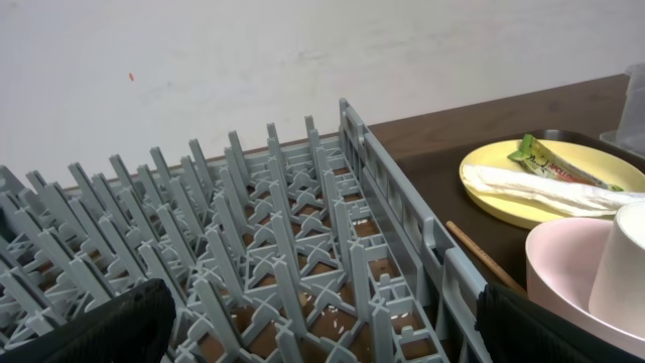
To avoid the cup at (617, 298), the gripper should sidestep left.
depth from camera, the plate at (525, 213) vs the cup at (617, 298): farther
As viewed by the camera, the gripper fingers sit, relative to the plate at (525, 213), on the left.
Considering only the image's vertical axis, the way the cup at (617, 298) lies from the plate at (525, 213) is down.
